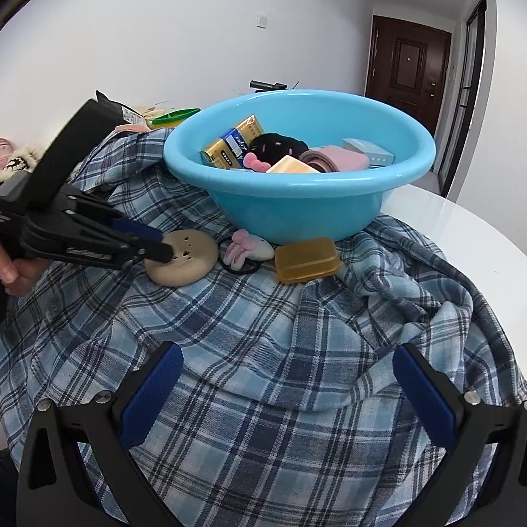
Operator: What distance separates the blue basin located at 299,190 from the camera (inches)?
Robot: The camera is 6.1 in from the blue basin located at 299,190.
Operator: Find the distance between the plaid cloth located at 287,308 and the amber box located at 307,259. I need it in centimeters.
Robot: That's roughly 4.8 cm.
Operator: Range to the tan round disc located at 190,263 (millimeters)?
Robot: About 229 mm from the camera.
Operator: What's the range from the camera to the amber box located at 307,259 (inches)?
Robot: I'd estimate 8.9 in.
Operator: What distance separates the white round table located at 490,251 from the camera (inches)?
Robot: The camera is 11.9 in from the white round table located at 490,251.
